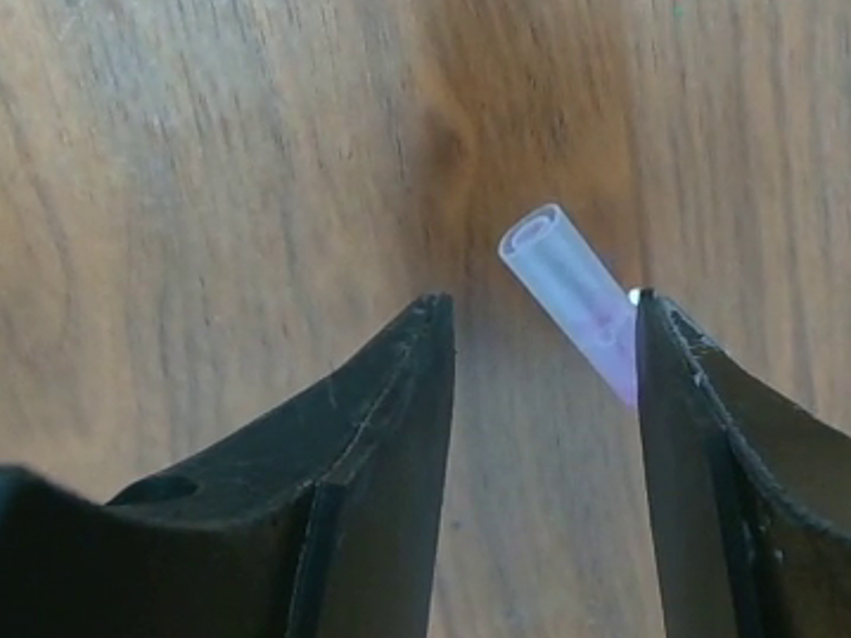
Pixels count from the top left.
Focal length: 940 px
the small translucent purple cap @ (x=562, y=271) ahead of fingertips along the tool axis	1.3 centimetres.
